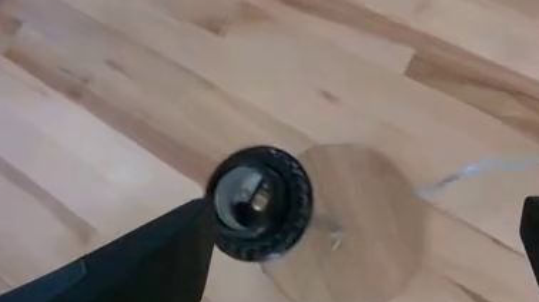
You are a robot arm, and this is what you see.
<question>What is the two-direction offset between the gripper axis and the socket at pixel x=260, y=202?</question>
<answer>4.7 centimetres to the left, then 4.6 centimetres down.</answer>
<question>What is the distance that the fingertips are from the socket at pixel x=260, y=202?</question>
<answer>About 11.4 centimetres.</answer>
